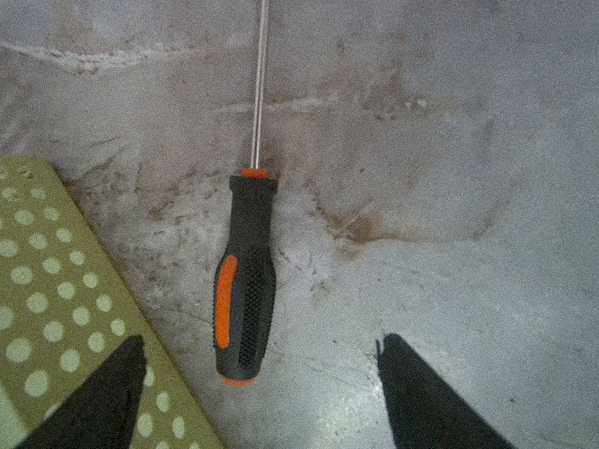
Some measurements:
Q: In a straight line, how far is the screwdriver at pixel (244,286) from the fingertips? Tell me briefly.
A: The gap from the gripper tips to the screwdriver at pixel (244,286) is around 4.6 cm.
